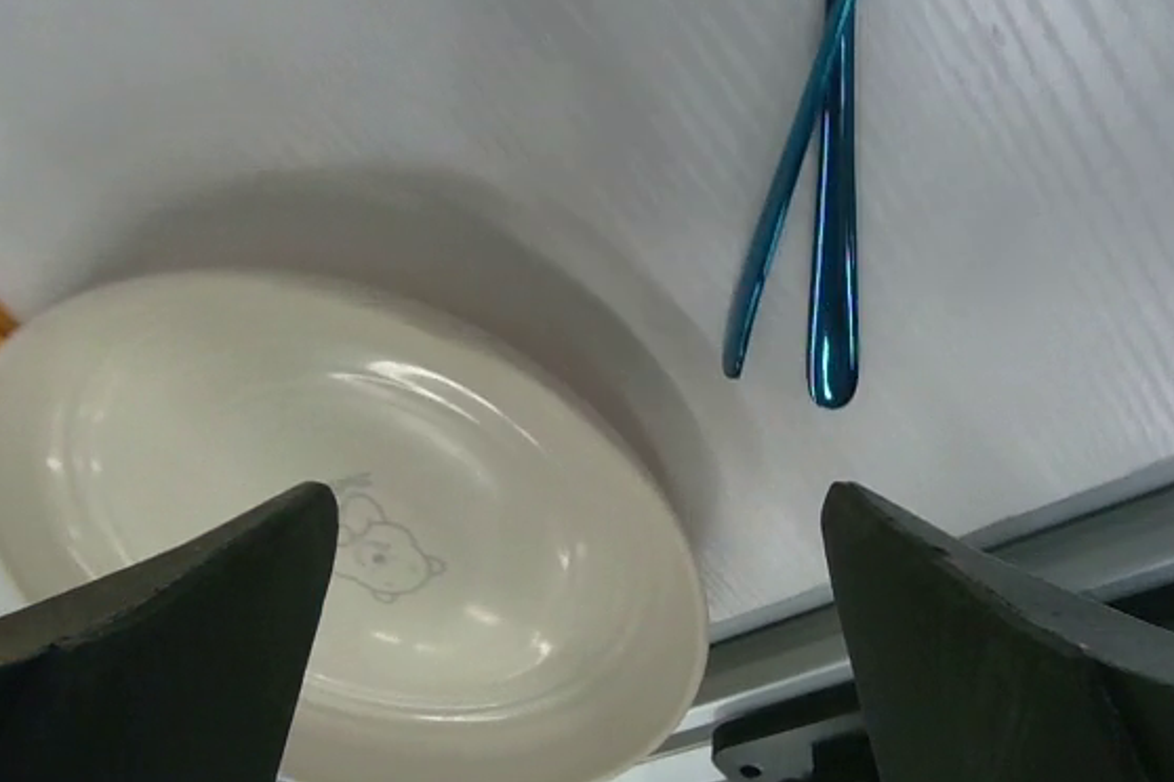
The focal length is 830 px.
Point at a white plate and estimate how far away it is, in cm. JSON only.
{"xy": [510, 644], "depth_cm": 26.4}
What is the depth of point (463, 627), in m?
0.262
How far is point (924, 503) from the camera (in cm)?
20.7
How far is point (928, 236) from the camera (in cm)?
16.7
